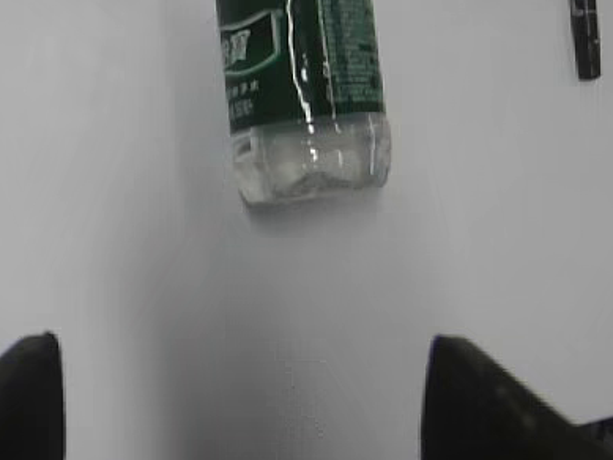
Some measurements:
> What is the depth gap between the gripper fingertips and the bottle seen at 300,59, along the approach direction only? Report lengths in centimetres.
16.5 centimetres
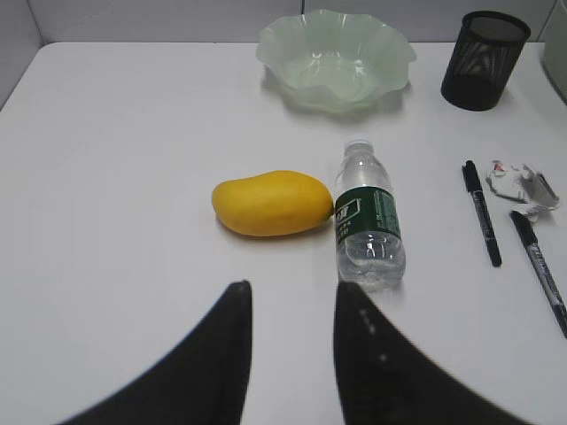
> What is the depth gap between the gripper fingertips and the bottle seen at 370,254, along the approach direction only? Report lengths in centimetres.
23.2 centimetres
